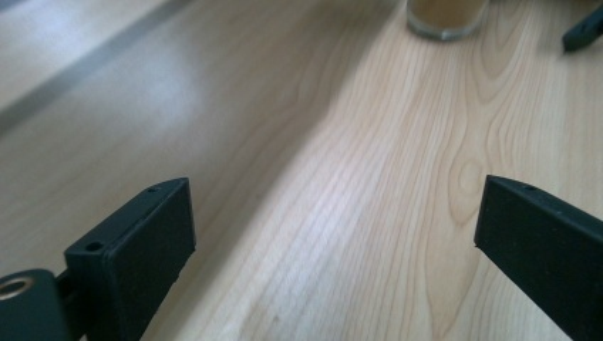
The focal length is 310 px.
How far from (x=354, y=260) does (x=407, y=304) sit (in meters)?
0.026

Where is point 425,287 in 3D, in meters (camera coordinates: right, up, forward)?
(0.051, -0.048, 0.126)

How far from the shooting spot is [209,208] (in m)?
0.150

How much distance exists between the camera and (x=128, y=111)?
19.1cm

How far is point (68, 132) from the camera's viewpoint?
18.2 cm

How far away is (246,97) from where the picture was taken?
0.195m

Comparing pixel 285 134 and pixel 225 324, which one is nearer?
pixel 225 324

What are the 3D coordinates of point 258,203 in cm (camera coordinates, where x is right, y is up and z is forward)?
(-2.1, -1.6, 15.1)

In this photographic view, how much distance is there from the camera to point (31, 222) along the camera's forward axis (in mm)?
148

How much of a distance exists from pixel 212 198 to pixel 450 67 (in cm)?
17.2

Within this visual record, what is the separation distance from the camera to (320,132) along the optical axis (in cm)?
17.6

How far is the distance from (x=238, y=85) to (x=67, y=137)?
10.5cm

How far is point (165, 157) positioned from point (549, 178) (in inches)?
7.89

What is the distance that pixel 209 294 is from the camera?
12.7cm

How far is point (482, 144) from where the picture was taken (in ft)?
0.544

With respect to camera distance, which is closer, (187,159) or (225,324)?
(225,324)
